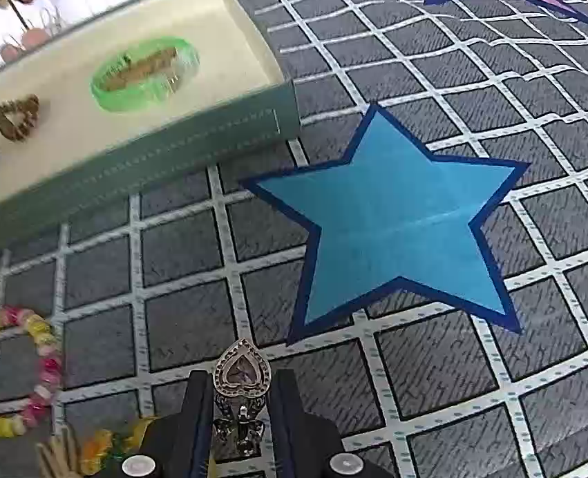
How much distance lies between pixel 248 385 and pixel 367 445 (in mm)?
46

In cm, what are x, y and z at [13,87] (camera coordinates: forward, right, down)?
(30.6, -24.6, -14.5)

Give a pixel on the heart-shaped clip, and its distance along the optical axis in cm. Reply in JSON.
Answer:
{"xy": [243, 380], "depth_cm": 12.1}

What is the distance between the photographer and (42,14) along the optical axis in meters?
1.436

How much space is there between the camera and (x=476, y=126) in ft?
0.663

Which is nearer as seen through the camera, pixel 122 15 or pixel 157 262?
pixel 157 262

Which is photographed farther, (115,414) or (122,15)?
(122,15)

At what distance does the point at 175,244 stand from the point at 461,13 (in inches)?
10.51

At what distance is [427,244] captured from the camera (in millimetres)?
167

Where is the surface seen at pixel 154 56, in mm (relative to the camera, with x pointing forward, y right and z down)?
(255, -89, -124)

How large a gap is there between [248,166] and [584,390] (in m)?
0.178

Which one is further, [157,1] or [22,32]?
[22,32]

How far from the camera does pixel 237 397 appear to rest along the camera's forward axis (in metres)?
0.117

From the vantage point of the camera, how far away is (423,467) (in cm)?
11.9

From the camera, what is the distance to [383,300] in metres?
0.156

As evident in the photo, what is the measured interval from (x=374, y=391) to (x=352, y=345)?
19 millimetres

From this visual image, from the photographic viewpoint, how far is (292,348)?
150 mm

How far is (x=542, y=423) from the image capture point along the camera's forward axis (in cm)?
12.0
